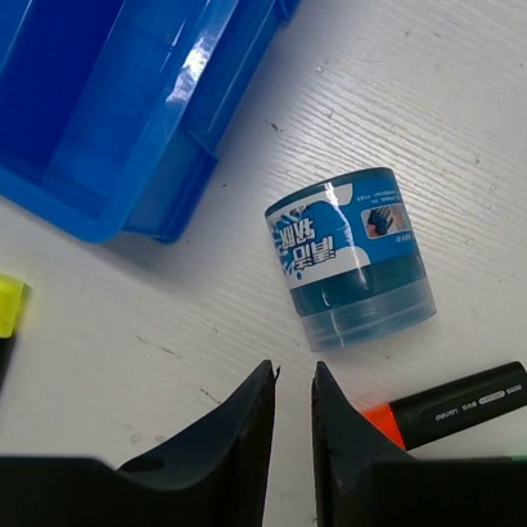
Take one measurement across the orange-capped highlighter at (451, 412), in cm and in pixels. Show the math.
Actual span ≈ 2.5 cm
Edge pixels: (442, 385), (458, 430)
Span in the image = sqrt((458 - 442)^2 + (430 - 385)^2) = 48 px
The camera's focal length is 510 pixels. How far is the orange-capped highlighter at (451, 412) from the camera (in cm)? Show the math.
Depth = focal length * actual span / span in the image = 510 * 2.5 / 48 = 26.6 cm
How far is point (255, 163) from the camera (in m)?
0.27
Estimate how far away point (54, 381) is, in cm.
29.6
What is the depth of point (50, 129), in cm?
26.8
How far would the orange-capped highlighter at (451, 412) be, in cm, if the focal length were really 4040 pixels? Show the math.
Depth = focal length * actual span / span in the image = 4040 * 2.5 / 48 = 210.4 cm
